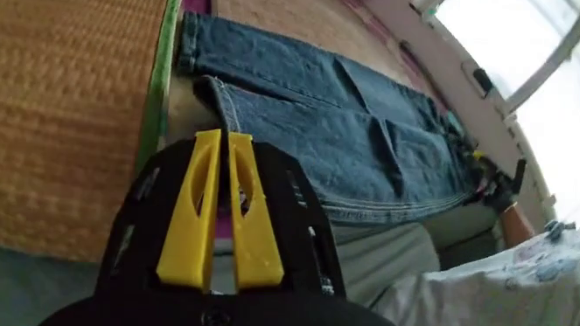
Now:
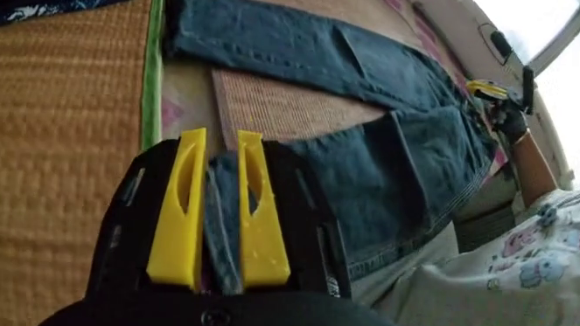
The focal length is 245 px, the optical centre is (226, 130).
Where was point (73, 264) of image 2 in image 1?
[72, 134]
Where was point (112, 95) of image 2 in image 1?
[134, 31]
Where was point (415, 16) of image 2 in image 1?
[402, 53]
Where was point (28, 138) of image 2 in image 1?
[58, 42]
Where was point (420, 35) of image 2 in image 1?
[406, 70]
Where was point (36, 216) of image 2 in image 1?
[49, 93]
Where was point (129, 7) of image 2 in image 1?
out of view
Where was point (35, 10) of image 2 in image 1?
out of view
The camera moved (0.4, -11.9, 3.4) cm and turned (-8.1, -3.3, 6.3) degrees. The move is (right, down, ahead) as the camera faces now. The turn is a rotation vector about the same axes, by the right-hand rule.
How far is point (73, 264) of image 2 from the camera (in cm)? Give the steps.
Match in image 1: (72, 134)
Lens distortion: too large to triangulate
Depth by eye ≈ 16.1 cm
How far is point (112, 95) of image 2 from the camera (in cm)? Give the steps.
Match in image 1: (134, 31)
Lens distortion: too large to triangulate
Depth by eye ≈ 24.9 cm
